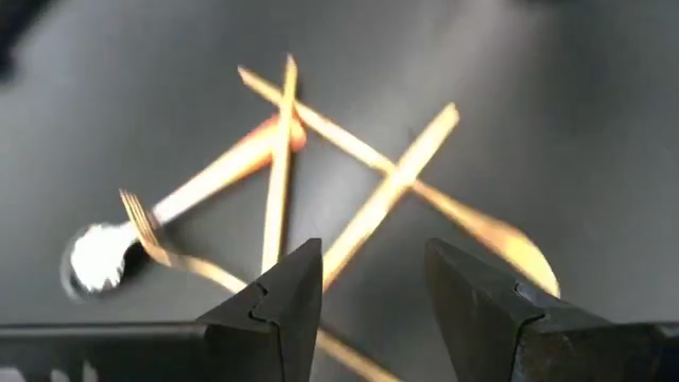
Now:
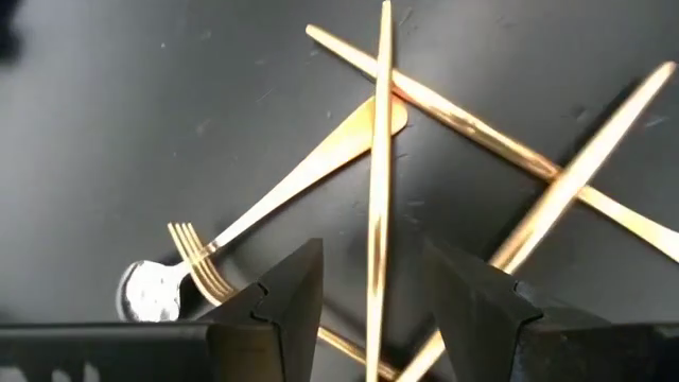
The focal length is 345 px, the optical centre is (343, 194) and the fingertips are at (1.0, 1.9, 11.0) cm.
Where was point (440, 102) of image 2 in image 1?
[323, 122]
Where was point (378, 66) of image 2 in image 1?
[283, 98]
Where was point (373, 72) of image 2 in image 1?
[279, 104]
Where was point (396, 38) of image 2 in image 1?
[298, 83]
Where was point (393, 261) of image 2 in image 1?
[286, 236]
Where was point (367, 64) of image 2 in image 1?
[276, 97]
